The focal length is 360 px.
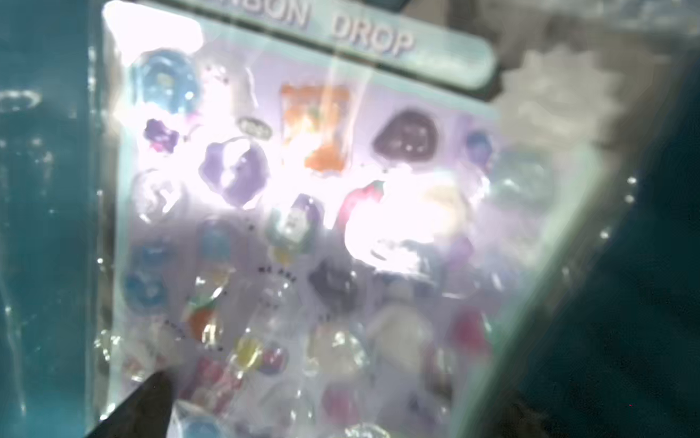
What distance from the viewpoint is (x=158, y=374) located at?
91 mm

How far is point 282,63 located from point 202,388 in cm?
8.7

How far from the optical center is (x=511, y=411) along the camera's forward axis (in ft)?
0.286

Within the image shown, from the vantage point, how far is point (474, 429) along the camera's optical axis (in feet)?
0.345

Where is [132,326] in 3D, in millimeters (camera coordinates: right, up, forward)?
(-62, -28, 99)

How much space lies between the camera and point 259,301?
0.096m

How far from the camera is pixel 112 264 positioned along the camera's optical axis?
0.305 ft

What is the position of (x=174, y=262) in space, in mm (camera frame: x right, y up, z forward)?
(-47, -11, 92)

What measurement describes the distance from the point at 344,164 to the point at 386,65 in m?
0.022

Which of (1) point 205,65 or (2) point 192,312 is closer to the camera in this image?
(1) point 205,65

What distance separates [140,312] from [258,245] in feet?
0.132

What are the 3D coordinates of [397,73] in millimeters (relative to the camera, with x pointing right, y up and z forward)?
(9, 27, 71)

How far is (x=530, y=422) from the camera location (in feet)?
0.268

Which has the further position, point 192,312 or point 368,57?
point 192,312

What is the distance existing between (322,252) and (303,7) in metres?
0.053

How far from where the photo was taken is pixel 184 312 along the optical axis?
0.097 m

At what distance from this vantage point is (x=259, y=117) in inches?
2.99

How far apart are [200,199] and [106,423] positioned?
48mm

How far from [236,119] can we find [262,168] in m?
0.012

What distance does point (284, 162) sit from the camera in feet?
0.267
